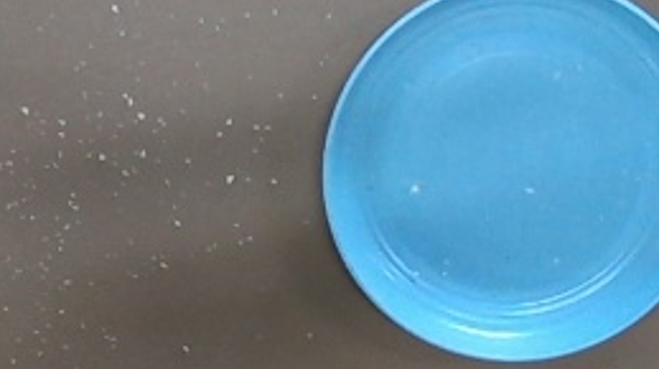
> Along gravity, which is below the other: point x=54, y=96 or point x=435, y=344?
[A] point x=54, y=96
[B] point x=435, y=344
[A] point x=54, y=96
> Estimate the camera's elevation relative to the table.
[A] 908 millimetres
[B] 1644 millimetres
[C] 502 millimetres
[C] 502 millimetres
